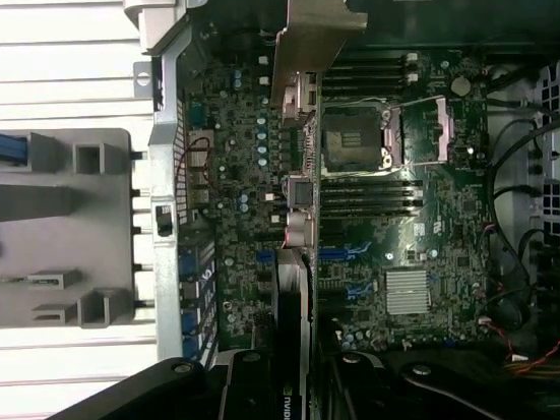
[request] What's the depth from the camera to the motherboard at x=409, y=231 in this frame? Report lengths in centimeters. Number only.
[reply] 41.4
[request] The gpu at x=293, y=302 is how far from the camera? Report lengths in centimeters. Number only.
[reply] 13.5
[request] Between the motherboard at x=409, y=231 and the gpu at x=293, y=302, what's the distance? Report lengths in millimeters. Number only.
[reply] 307
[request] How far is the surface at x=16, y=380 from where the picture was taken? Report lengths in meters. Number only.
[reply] 0.428
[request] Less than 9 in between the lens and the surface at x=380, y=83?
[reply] no
